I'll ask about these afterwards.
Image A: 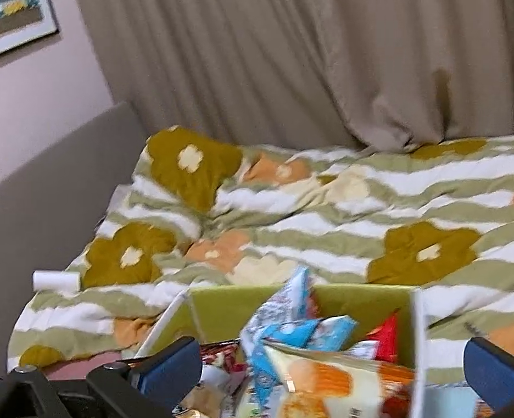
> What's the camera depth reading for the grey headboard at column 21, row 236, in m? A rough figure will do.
roughly 1.1 m
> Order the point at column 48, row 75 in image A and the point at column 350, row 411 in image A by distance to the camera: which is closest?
the point at column 350, row 411 in image A
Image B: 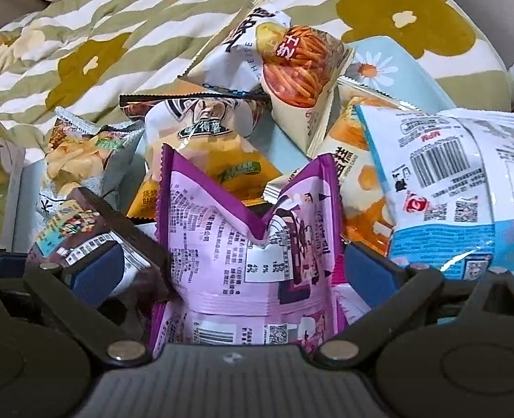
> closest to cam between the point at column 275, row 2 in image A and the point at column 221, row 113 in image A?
the point at column 275, row 2 in image A
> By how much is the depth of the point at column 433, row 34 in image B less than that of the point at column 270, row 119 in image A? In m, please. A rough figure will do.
1.0 m
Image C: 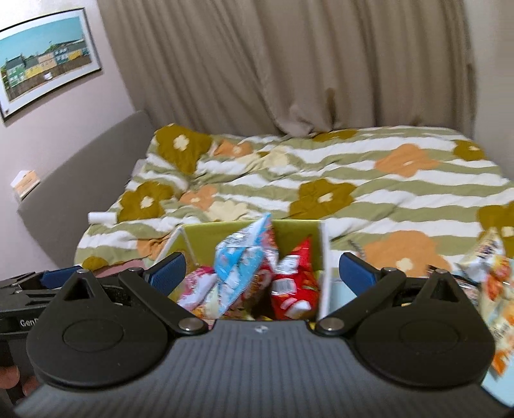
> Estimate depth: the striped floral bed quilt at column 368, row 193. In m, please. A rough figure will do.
roughly 0.8 m
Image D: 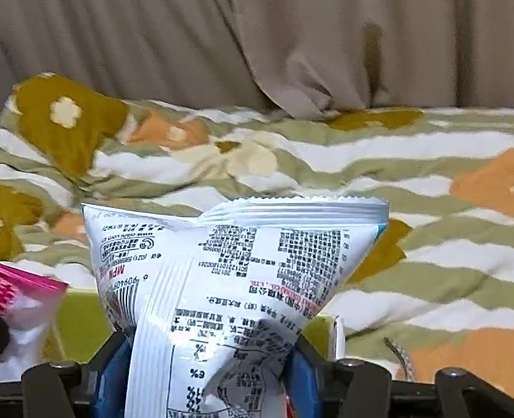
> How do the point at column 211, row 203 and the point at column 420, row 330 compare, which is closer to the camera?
the point at column 420, row 330
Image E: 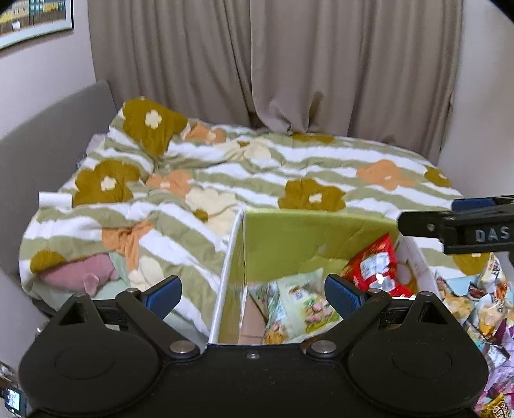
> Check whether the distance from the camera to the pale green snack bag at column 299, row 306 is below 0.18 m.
nope
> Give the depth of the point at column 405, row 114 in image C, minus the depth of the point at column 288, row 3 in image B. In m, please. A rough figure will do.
0.5 m
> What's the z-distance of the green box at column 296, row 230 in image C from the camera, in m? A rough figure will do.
roughly 0.3 m
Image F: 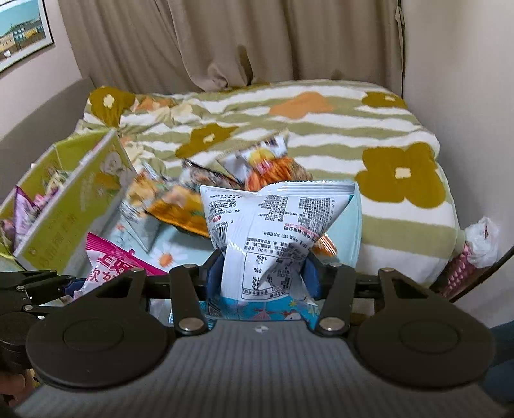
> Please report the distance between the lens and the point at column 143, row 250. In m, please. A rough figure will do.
roughly 0.3 m
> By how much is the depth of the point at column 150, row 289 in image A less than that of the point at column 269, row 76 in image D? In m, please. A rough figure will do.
0.3 m
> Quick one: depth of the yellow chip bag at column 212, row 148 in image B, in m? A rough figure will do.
roughly 0.2 m
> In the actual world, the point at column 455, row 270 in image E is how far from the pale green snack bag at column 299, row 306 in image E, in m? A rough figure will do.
roughly 0.7 m
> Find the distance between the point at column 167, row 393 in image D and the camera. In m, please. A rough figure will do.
roughly 0.1 m
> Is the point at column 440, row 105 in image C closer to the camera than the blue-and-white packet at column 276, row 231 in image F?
nope
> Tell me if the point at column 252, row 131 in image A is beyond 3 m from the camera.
nope
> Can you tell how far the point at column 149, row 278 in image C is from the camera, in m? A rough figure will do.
roughly 0.1 m
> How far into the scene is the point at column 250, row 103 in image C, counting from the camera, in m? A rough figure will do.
roughly 1.3 m
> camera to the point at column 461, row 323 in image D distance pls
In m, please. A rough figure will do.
roughly 0.6 m
